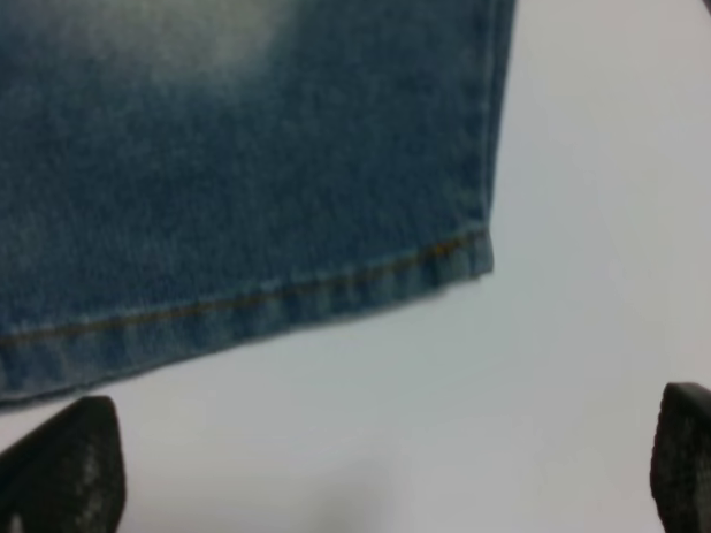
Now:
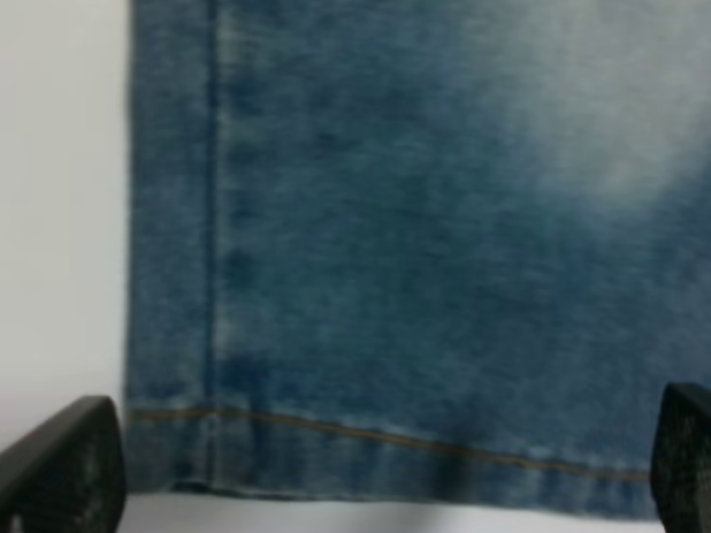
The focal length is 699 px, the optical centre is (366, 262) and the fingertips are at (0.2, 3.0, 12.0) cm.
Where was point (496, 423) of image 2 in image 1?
[215, 275]
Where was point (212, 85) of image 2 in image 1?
out of view
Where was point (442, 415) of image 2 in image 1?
[166, 286]
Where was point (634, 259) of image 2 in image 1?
[268, 109]
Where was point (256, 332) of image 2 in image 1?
out of view
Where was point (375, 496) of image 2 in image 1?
[138, 366]
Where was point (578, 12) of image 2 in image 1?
out of view
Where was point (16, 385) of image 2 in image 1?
out of view
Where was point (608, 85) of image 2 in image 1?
out of view
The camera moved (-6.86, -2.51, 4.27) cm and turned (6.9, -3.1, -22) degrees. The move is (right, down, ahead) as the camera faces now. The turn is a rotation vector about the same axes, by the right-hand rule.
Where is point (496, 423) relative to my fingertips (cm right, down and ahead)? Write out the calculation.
Same point in image 1: (215, 275)
Lens distortion: small
Corrected for the turn = (215, 275) rotated by (-6.9, 3.1, 22) degrees = (243, 307)
Disparity in x = 243 − 496 = -253 px
Pixels from centre = 243 − 366 = -123 px
Depth = (focal length × move right − pixels from centre × move ahead) ÷ disparity = (699 × (-6.86) − (-123) × 4.27) ÷ (-253) = (-4795.14 − (-525.21)) ÷ (-253) = -4269.93 ÷ (-253) = 16.9 cm
Right of the camera = (x − centre x) × depth ÷ focal length = (496 − 366) × 16.9 ÷ 699 = 3.1 cm
Down from the camera = (y − centre y) × depth ÷ focal length = (423 − 262) × 16.9 ÷ 699 = 3.9 cm
Offset = (right, down, depth) − fingertips = (3.1, 3.9, 16.9) − (0.2, 3.0, 12.0) = (2.9, 0.9, 4.9) cm
Would closing now pinch that exact spot? no
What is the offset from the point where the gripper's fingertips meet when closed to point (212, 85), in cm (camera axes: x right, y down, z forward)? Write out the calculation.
Same point in image 1: out of view, so can't triangulate
Depth by eye ≈ 13.1 cm
Right of the camera = (x − centre x) × depth ÷ focal length = (212 − 366) × 13.1 ÷ 699 = -2.9 cm
Down from the camera = (y − centre y) × depth ÷ focal length = (85 − 262) × 13.1 ÷ 699 = -3.3 cm
Offset = (right, down, depth) − fingertips = (-2.9, -3.3, 13.1) − (0.2, 3.0, 12.0) = (-3.1, -6.3, 1.1) cm
Would closing now pinch that exact spot? no
